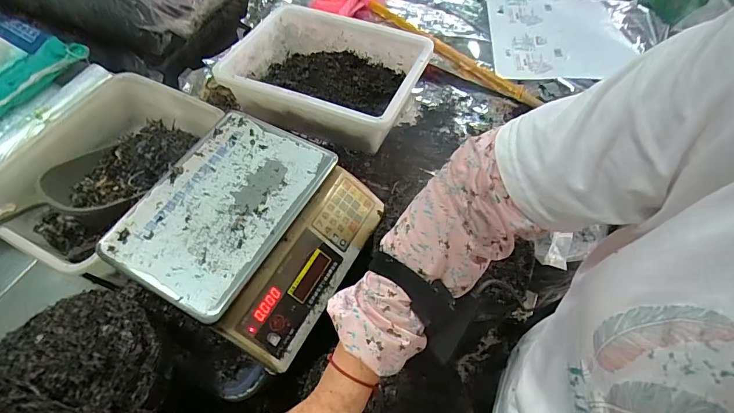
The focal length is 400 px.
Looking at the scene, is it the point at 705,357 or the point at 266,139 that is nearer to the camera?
the point at 705,357

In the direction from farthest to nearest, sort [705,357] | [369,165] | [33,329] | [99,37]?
[99,37]
[369,165]
[33,329]
[705,357]

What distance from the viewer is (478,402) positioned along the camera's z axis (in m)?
0.70

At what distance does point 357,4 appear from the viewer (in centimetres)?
107.5

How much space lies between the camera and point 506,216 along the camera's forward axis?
32.3 cm

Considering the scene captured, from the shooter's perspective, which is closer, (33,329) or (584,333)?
(584,333)

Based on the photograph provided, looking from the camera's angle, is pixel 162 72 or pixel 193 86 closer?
pixel 193 86

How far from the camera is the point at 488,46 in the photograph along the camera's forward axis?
101.0 centimetres

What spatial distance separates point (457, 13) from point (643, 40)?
47.8 centimetres

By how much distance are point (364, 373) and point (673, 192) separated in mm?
252

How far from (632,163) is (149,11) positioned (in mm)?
1118

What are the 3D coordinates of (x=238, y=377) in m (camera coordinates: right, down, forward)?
(-0.195, 0.260, 0.608)

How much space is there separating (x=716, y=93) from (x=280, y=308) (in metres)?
0.55

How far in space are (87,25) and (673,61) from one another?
134.1 cm

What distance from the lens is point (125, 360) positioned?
1.619 feet

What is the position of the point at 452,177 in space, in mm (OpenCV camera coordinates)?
(71, -25, 336)

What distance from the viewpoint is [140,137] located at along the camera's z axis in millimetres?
902

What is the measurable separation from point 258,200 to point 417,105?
17.95 inches

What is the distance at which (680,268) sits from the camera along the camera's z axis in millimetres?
223

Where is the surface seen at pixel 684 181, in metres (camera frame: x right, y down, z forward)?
(0.181, -0.014, 0.229)

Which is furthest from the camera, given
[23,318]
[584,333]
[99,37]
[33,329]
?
[99,37]

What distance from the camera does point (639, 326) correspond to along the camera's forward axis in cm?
24.5

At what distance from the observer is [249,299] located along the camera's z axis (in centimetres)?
58.2
